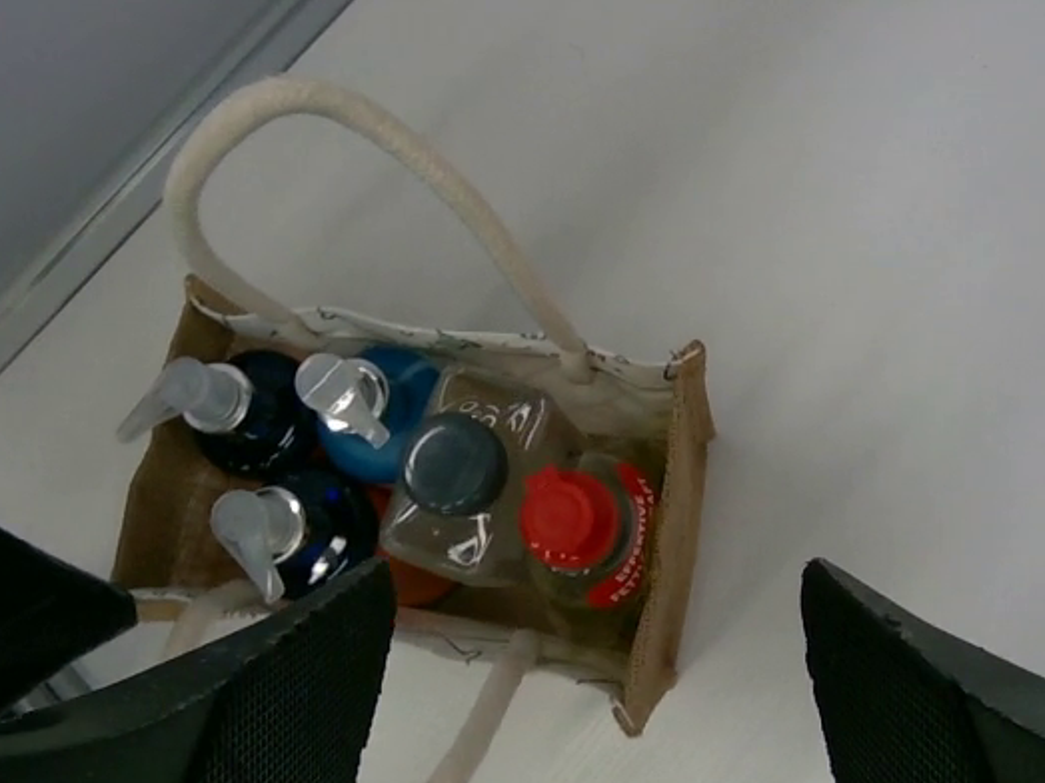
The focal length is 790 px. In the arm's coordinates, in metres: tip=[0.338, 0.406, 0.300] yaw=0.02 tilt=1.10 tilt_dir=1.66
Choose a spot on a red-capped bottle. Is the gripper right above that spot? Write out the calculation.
Red-capped bottle: at (584, 514)
Where the gripper would land: (643, 603)
Offset right in the picture ≈ -0.013 m
Offset up in the picture ≈ 0.022 m
Picture right, in the arm's axes = (cos(yaw), sin(yaw)) = (cos(0.02), sin(0.02)) = (1.000, 0.020)
Picture up, in the arm's axes = (-sin(yaw), cos(yaw)) = (-0.020, 1.000)
Move = offset right × picture right + offset up × picture up = -0.013 × (1.000, 0.020) + 0.022 × (-0.020, 1.000) = (-0.013, 0.022) m
Goal = tip + move = (0.338, 0.406) + (-0.013, 0.022) = (0.325, 0.428) m
Length of the move = √((-0.013)² + 0.022²) = 0.026 m
Lined up (within 0.02 m)? 0.026 ≥ 0.02, so no
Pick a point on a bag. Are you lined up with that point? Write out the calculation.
Bag: at (610, 394)
Where the gripper would land: (643, 603)
Offset right in the picture ≈ -0.014 m
Offset up in the picture ≈ 0.082 m
Picture right, in the arm's axes = (cos(yaw), sin(yaw)) = (cos(0.02), sin(0.02)) = (1.000, 0.020)
Picture up, in the arm's axes = (-sin(yaw), cos(yaw)) = (-0.020, 1.000)
Move = offset right × picture right + offset up × picture up = -0.014 × (1.000, 0.020) + 0.082 × (-0.020, 1.000) = (-0.016, 0.082) m
Goal = tip + move = (0.338, 0.406) + (-0.016, 0.082) = (0.322, 0.488) m
Length of the move = √((-0.016)² + 0.082²) = 0.084 m
Lined up (within 0.02 m)? 0.084 ≥ 0.02, so no
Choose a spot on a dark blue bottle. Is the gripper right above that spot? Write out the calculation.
Dark blue bottle: at (300, 530)
Where the gripper would land: (643, 603)
Offset right in the picture ≈ -0.125 m
Offset up in the picture ≈ 0.025 m
Picture right, in the arm's axes = (cos(yaw), sin(yaw)) = (cos(0.02), sin(0.02)) = (1.000, 0.020)
Picture up, in the arm's axes = (-sin(yaw), cos(yaw)) = (-0.020, 1.000)
Move = offset right × picture right + offset up × picture up = -0.125 × (1.000, 0.020) + 0.025 × (-0.020, 1.000) = (-0.126, 0.023) m
Goal = tip + move = (0.338, 0.406) + (-0.126, 0.023) = (0.212, 0.429) m
Length of the move = √((-0.126)² + 0.023²) = 0.128 m
Lined up (within 0.02 m)? 0.128 ≥ 0.02, so no
